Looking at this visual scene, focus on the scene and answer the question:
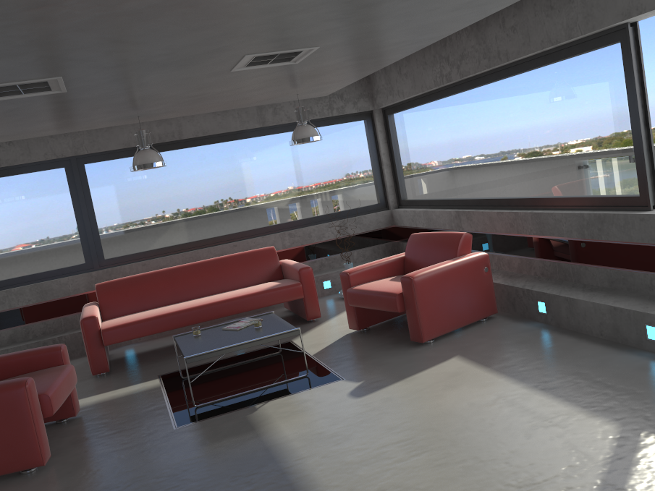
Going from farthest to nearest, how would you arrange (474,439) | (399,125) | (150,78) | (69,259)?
(399,125), (69,259), (150,78), (474,439)

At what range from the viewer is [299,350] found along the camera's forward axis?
649 centimetres

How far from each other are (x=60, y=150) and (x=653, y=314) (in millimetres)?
6836

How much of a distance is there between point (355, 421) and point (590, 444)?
1.55 meters

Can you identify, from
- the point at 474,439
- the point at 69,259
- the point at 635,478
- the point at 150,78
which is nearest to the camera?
the point at 635,478

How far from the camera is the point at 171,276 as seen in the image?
7.76m

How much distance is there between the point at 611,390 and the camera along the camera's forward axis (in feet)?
13.9

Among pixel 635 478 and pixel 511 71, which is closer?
pixel 635 478

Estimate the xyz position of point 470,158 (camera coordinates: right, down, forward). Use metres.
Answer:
(1.70, -1.04, 7.59)

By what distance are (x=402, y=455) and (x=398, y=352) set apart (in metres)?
2.02

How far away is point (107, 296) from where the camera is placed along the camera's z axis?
7.51m

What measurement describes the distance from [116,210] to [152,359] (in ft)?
7.53

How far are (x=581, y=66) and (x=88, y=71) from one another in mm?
4091

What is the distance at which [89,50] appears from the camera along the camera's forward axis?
11.7ft

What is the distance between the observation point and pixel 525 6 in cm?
585

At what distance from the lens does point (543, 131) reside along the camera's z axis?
20.6 ft

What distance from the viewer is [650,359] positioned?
4.66 metres

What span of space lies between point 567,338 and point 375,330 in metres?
2.00

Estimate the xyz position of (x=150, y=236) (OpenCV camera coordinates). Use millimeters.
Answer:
(-2366, -127, 8585)

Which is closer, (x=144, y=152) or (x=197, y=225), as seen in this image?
(x=144, y=152)

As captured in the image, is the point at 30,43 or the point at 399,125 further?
the point at 399,125

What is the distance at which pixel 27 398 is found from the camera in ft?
14.8

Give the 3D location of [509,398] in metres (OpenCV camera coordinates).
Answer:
(1.25, 1.04, 4.42)
